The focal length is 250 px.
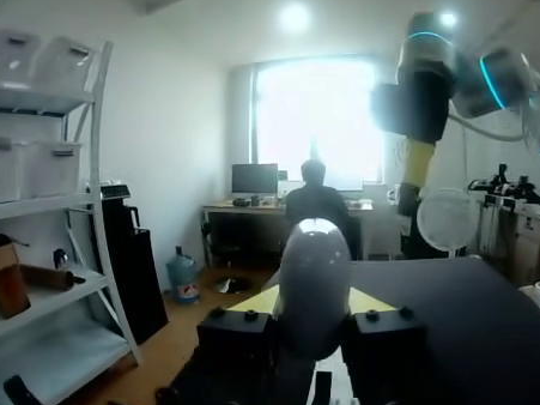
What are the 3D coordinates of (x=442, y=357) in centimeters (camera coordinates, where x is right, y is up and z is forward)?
(25.8, -25.5, 27.3)

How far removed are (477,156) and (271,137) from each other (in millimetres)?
2570

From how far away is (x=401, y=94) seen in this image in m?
0.257

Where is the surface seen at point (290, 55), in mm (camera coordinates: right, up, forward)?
(194, 1812, 2743)

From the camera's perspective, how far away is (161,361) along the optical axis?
3.940ft

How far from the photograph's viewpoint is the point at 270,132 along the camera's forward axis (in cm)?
310.8

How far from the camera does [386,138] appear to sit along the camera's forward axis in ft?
8.417

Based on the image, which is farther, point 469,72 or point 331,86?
point 331,86

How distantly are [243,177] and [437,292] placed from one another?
2.575 meters

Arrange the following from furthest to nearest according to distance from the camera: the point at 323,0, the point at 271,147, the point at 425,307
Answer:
the point at 271,147 > the point at 323,0 > the point at 425,307

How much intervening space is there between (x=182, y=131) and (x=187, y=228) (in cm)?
97.7

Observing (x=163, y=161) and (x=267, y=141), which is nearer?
(x=163, y=161)

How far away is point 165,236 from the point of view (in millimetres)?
2210

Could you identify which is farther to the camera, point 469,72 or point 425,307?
point 425,307

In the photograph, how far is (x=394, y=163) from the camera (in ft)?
8.405

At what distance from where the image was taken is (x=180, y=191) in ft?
7.866

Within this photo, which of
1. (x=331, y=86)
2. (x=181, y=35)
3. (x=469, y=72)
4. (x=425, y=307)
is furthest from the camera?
(x=331, y=86)

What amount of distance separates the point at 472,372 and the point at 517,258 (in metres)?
1.892

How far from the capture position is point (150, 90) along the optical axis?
1904mm

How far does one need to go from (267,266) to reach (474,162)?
2.722 meters

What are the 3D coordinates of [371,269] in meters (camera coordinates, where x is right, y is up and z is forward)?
(0.305, -0.208, 0.708)

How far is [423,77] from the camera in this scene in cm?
25.4

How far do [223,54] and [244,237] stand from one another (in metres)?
2.250
